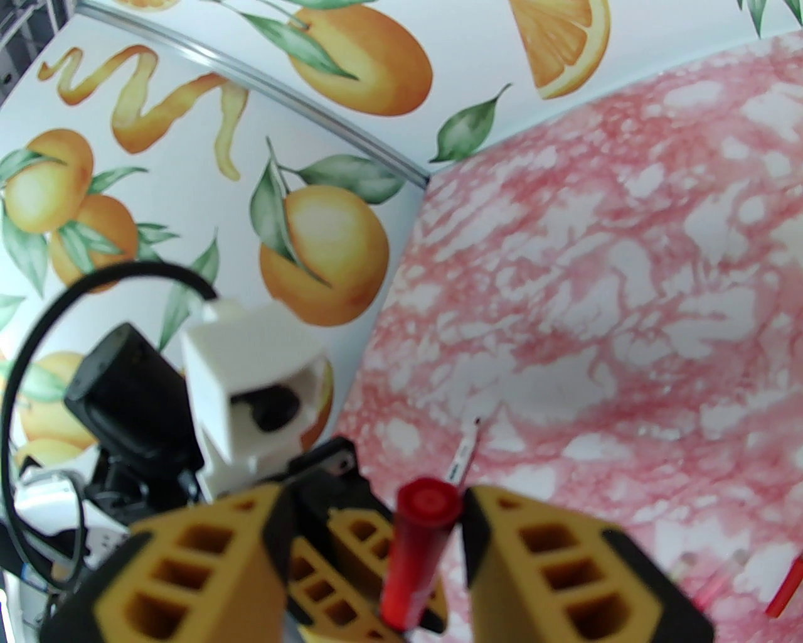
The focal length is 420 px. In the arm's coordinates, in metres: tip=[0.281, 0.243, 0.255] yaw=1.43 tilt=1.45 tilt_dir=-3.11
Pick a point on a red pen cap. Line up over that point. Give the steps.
Red pen cap: pixel (428, 503)
Where the gripper would land: (682, 540)
Gap right in the image ≈ 0.009 m, ignoring height (the point only appears left of the landing spot because of the viewpoint)
Gap up in the image ≈ 0.000 m
Image right, in the arm's axes = (cos(yaw), sin(yaw)) = (cos(1.43), sin(1.43)) = (0.140, 0.990)
Image up, in the arm's axes = (-sin(yaw), cos(yaw)) = (-0.990, 0.140)
Move = gap right · image right + gap up · image up = 0.009 · (0.140, 0.990) + 0.000 · (-0.990, 0.140) = (0.001, 0.009) m
New position = tip + move = (0.281, 0.243) + (0.001, 0.009) = (0.282, 0.252) m
Distance to move = √(0.001² + 0.009²) = 0.009 m
Lined up to begin with (within 0.02 m)? 0.009 < 0.02, so yes
